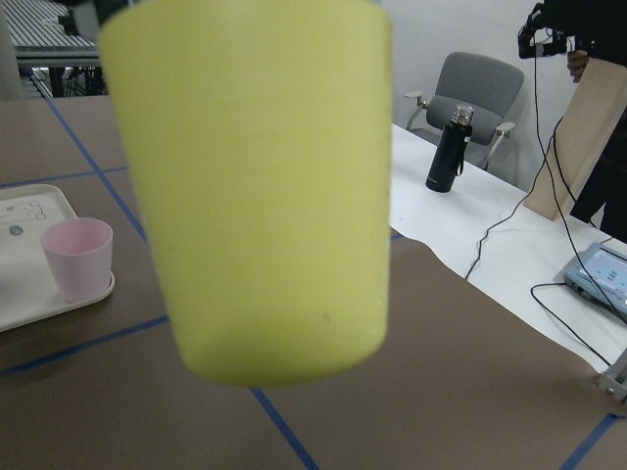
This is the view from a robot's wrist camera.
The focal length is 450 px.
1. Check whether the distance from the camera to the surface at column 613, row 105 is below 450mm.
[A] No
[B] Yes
A
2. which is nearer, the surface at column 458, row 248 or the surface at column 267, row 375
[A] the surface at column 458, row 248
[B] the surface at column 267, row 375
B
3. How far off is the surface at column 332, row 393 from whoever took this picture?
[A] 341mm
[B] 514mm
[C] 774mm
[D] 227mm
B
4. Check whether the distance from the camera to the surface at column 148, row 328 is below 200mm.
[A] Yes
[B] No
B
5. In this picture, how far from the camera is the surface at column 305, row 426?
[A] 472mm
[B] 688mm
A
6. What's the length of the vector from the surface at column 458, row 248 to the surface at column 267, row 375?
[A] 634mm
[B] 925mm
B
